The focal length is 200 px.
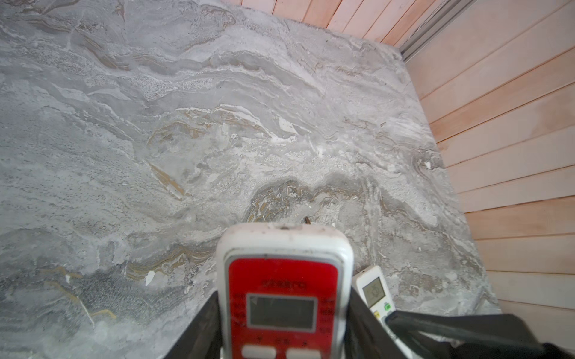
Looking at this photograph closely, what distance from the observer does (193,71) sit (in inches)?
10.99

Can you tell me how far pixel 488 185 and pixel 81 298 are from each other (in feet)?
2.400

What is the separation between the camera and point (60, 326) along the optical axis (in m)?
0.168

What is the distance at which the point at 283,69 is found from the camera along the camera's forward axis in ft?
1.148

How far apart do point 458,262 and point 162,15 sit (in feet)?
2.174

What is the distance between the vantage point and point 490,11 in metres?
0.437

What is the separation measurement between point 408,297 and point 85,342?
0.416 m

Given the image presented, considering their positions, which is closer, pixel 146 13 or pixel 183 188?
pixel 183 188

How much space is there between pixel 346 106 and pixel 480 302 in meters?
0.459

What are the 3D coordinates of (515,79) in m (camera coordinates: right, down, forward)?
(0.487, -0.206, 0.418)

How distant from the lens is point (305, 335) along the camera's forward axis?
83 mm

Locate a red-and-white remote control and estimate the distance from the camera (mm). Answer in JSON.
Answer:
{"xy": [284, 245], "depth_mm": 75}

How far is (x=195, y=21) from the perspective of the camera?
301mm

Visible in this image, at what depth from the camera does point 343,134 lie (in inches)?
14.57

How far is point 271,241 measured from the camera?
0.249 ft

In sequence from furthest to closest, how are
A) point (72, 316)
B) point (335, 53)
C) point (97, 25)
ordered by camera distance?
point (335, 53), point (97, 25), point (72, 316)

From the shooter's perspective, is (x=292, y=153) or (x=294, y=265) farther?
(x=292, y=153)

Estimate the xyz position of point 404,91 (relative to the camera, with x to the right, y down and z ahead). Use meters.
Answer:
(0.306, -0.217, 0.500)
